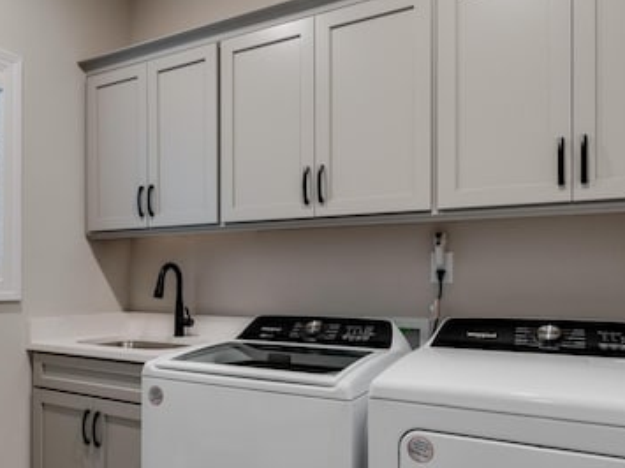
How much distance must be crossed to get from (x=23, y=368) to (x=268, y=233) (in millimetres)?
1259

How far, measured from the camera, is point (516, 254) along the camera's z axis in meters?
2.10

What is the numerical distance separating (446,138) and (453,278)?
0.58m

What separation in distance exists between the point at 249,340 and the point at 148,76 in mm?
1284

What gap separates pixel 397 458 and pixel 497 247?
1.10 metres

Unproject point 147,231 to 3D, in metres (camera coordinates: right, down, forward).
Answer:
(-0.77, -0.01, 2.42)

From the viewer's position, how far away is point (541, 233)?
2072mm

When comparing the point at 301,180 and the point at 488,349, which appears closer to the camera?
the point at 488,349

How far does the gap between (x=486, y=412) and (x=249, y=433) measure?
61cm

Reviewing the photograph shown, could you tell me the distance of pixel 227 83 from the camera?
2.25m

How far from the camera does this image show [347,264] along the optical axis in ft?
7.71

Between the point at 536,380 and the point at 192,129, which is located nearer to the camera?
the point at 536,380

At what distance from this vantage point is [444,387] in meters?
1.25

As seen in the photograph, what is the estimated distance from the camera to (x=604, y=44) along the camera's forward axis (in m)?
1.71

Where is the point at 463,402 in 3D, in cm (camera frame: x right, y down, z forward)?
(33, 38, 122)

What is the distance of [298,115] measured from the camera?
2.10m

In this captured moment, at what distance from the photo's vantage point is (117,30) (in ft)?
9.41

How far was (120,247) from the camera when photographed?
9.19ft

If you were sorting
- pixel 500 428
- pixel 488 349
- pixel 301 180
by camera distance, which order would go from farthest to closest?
1. pixel 301 180
2. pixel 488 349
3. pixel 500 428

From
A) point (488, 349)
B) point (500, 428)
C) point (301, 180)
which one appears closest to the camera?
point (500, 428)

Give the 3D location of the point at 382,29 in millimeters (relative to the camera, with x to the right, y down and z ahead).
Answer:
(230, -705, 1990)

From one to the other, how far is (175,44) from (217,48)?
0.23 metres

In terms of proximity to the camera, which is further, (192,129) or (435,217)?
(192,129)
